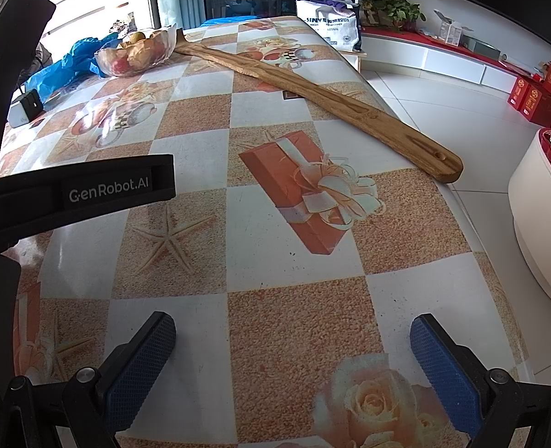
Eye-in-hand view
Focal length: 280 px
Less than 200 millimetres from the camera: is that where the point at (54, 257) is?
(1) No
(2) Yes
(2) Yes

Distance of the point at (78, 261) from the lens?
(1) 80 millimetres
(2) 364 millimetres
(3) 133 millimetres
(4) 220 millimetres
(3) 133 millimetres

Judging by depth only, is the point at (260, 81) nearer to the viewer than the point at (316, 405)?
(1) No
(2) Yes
(1) No

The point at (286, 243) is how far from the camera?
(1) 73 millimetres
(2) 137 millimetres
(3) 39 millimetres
(2) 137 millimetres

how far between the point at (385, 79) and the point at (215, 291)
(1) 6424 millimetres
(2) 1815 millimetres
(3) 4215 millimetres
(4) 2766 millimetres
(2) 1815 millimetres

